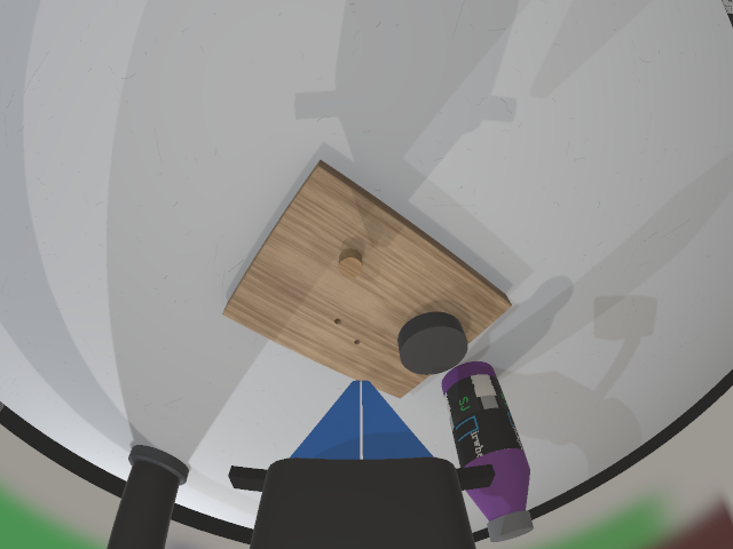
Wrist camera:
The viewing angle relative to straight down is 33 deg.
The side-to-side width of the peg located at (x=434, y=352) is 4.7 cm.
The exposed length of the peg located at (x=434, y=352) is 1.5 cm.
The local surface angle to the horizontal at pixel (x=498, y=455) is 90 deg.
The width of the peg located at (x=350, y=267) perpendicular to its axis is 1.3 cm.
